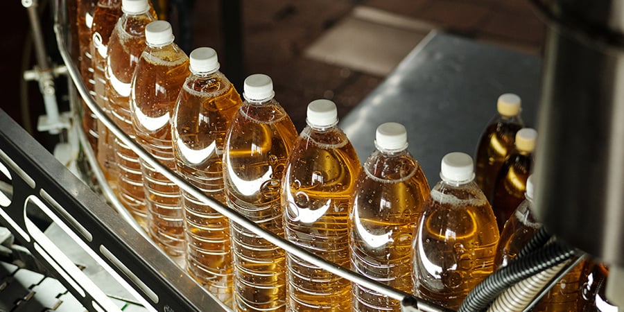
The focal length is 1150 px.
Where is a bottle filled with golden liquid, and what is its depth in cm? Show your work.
Position in the image: (205, 168)
Endpoints: (201, 48), (218, 297)
Apparent size = sqrt((218 - 201)**2 + (297 - 48)**2) = 250 px
Real size ~ 30.0 cm
Distance = focal length * real size / apparent size = 1150 * 30.0 / 250 = 138.0 cm
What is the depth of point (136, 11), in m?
1.456
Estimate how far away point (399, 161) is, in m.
1.246
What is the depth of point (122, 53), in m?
1.483
